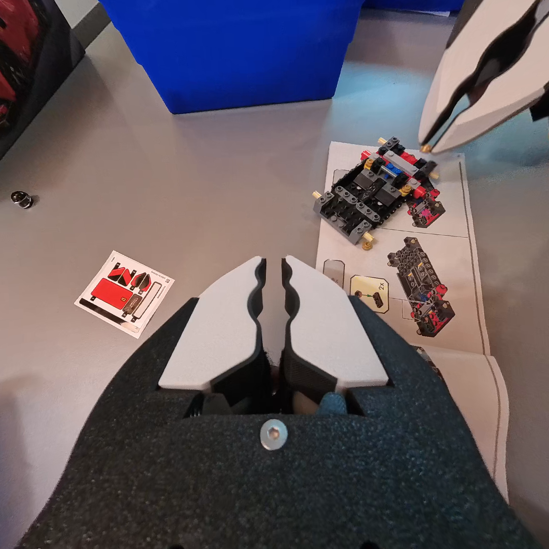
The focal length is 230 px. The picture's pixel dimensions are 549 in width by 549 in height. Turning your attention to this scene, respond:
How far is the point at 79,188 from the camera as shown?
233 millimetres

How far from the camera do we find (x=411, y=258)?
190mm

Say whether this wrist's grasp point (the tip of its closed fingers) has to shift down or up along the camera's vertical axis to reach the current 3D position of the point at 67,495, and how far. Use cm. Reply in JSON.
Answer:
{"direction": "down", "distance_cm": 5.2}

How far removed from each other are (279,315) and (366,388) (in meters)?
0.12

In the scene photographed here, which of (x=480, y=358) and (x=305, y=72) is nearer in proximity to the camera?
(x=480, y=358)

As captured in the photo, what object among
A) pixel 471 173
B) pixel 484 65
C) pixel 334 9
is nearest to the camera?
pixel 484 65

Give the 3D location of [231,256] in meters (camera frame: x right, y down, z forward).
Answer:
(-0.038, -0.016, 0.200)

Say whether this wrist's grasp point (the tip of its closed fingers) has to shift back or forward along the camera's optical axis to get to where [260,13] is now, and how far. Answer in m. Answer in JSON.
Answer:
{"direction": "forward", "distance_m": 0.040}

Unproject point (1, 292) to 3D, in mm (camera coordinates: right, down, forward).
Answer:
(-234, 15, 197)

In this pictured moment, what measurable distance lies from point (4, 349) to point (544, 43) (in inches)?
16.13

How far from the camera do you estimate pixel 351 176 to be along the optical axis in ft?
0.69

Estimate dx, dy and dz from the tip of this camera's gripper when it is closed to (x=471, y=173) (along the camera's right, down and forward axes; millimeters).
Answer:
(186, -87, 73)

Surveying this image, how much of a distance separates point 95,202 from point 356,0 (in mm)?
285

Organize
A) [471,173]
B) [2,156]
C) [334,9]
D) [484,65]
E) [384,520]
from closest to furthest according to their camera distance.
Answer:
[384,520]
[484,65]
[334,9]
[471,173]
[2,156]

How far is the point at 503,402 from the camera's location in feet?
0.48

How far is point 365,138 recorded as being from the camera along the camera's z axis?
9.37 inches

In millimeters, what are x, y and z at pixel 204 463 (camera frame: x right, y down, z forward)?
(-14, 38, 46)

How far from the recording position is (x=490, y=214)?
20.2 cm

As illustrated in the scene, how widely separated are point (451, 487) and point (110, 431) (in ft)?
0.24

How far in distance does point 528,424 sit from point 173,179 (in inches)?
13.35

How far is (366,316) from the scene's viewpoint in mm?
85

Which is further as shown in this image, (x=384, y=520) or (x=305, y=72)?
(x=305, y=72)

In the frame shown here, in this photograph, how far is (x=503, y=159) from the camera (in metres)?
0.22

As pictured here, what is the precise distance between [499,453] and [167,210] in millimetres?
304

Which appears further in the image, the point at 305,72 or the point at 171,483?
the point at 305,72

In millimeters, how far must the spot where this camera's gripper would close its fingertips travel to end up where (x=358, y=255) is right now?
86

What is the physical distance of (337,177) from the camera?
219 mm
